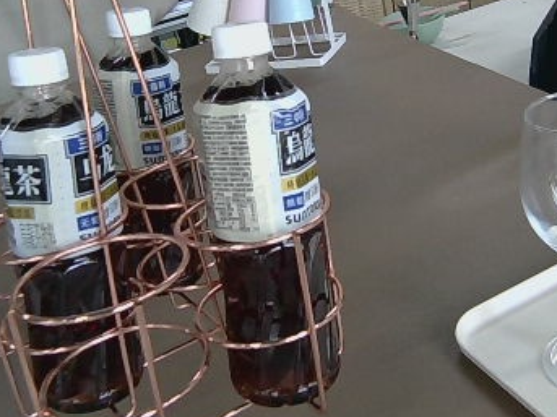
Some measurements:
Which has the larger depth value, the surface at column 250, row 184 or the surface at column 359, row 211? The surface at column 359, row 211.
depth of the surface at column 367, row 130 96.1 cm.
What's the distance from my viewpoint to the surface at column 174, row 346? 66.5 cm.
